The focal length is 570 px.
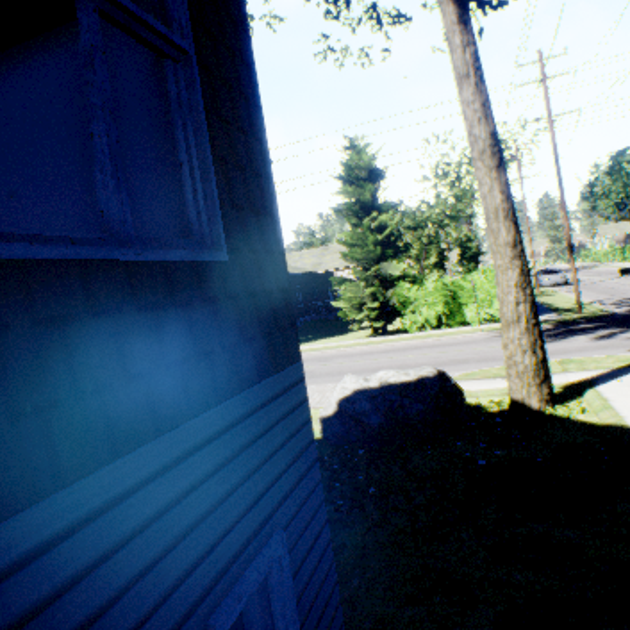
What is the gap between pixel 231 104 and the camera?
392cm

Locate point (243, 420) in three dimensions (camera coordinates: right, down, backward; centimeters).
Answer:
(-44, 63, -340)

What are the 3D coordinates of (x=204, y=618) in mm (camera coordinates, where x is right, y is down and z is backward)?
(-532, 1426, -2662)

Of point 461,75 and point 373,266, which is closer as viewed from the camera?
point 461,75

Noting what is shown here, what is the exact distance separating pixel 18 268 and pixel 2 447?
59 centimetres

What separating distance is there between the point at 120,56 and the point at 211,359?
310 centimetres

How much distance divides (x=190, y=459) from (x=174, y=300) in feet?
2.57

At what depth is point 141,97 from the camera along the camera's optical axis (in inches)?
182

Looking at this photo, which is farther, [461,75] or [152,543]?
[461,75]

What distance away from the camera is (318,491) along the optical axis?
181 inches

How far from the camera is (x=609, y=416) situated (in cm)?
1070

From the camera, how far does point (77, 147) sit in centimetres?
483

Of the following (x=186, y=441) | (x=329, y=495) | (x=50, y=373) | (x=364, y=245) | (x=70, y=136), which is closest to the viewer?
(x=50, y=373)

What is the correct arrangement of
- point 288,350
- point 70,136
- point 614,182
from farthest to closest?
point 614,182 → point 70,136 → point 288,350

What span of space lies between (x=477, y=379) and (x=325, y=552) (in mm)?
11727

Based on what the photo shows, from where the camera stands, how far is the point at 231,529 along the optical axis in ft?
10.0

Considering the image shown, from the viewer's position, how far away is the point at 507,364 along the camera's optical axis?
12.3m

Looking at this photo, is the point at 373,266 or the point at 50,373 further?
the point at 373,266

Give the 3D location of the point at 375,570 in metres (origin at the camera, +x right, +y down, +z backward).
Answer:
(0.61, 2.76, -6.40)

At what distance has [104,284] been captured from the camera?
2.25 metres

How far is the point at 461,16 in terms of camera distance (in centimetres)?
1178

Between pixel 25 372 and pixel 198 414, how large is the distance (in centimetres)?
120

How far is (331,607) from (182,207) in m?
3.36
